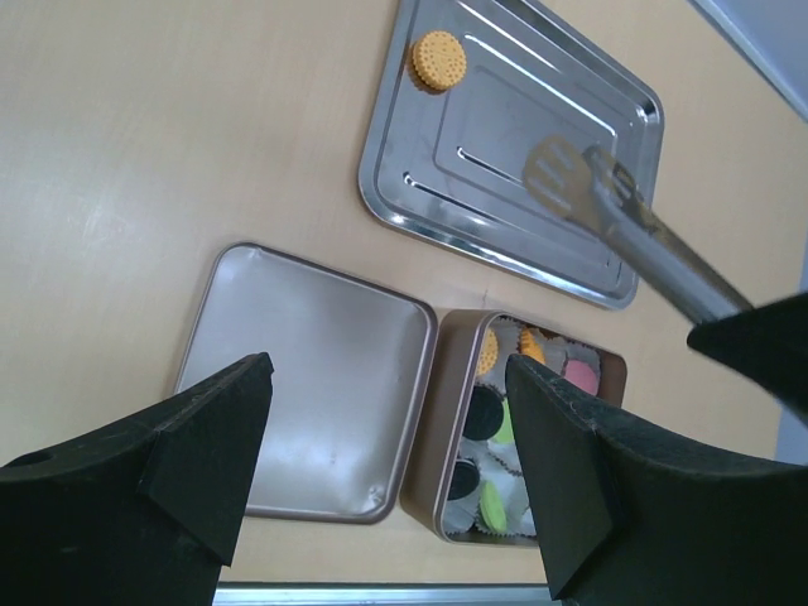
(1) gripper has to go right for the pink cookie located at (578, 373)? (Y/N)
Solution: Y.
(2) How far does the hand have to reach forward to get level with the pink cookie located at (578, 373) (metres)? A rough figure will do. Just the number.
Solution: 0.17
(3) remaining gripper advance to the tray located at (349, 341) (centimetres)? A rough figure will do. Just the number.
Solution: 14
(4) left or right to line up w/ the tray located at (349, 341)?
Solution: left
